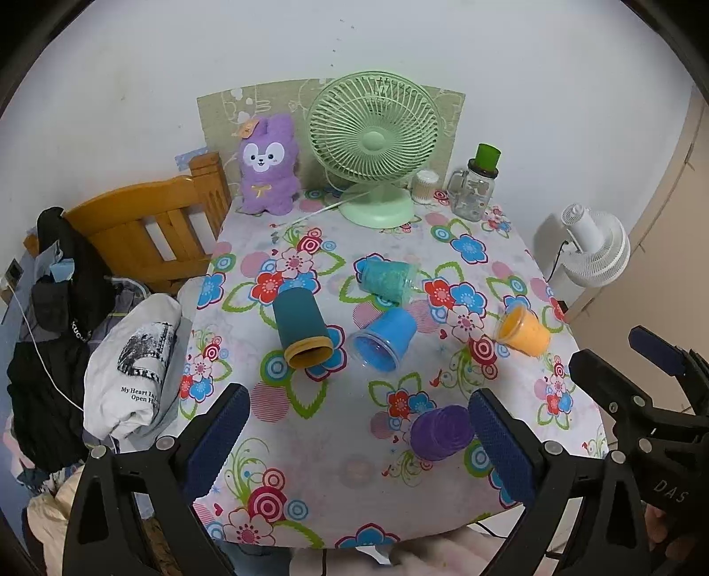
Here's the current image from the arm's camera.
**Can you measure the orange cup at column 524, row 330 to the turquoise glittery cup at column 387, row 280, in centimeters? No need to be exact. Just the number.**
23

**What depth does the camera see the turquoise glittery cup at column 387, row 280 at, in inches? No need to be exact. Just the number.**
16

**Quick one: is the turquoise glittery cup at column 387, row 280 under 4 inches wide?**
Yes.

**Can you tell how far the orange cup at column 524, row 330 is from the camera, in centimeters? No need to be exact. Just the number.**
36

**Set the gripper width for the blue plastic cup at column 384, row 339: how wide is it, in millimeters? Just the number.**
62

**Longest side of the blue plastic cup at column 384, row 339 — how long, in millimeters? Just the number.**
93

